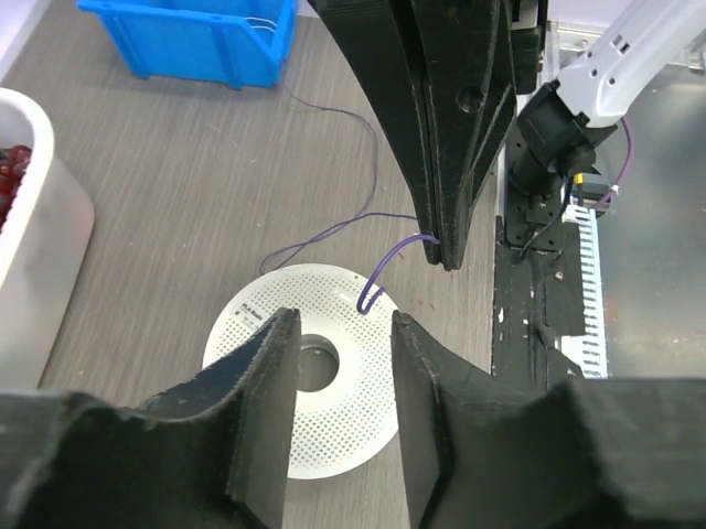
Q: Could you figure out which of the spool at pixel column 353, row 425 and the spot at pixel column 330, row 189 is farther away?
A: spot at pixel column 330, row 189
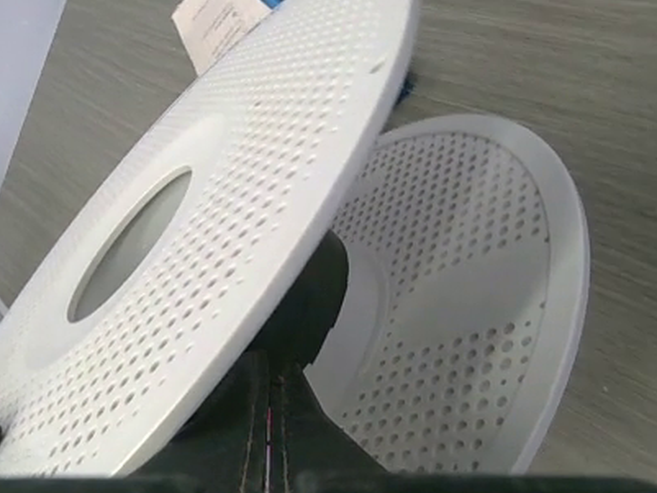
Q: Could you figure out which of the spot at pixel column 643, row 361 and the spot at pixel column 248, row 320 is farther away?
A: spot at pixel column 643, row 361
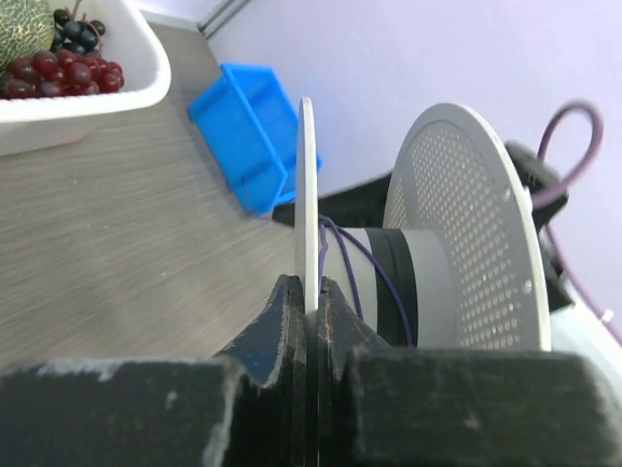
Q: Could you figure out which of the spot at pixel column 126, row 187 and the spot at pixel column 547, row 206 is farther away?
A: spot at pixel column 126, row 187
